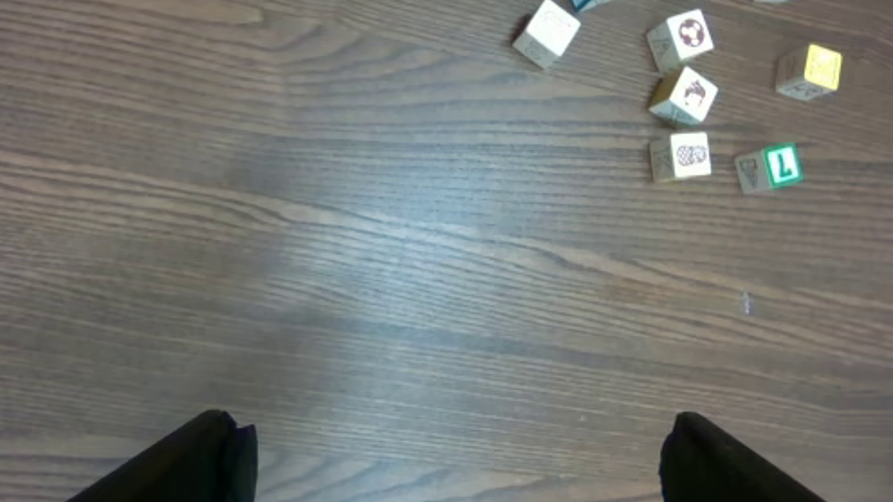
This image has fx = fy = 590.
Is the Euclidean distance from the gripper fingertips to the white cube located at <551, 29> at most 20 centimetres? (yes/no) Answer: No
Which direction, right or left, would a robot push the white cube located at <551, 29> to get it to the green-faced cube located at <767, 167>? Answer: Right
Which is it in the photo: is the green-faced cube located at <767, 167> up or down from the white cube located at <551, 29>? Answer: Down
